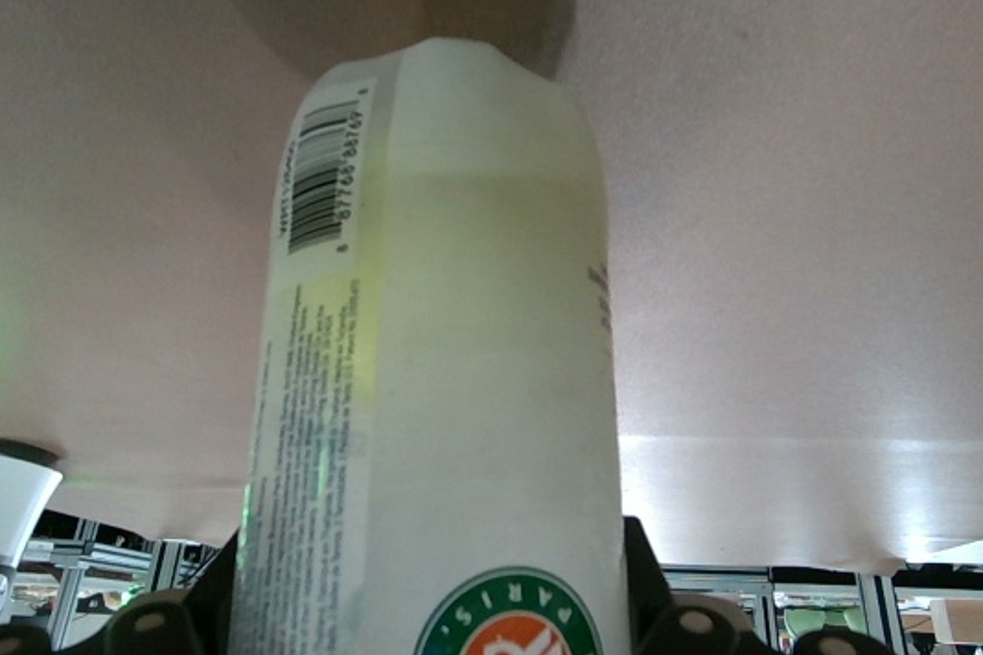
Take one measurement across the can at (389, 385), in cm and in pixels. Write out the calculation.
Real size ≈ 6.4 cm
Edges: (258, 385), (613, 385)
Size in the image = 613 - 258 = 355 px
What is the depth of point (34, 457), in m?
0.625
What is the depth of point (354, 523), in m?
0.107
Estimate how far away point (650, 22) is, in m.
0.167
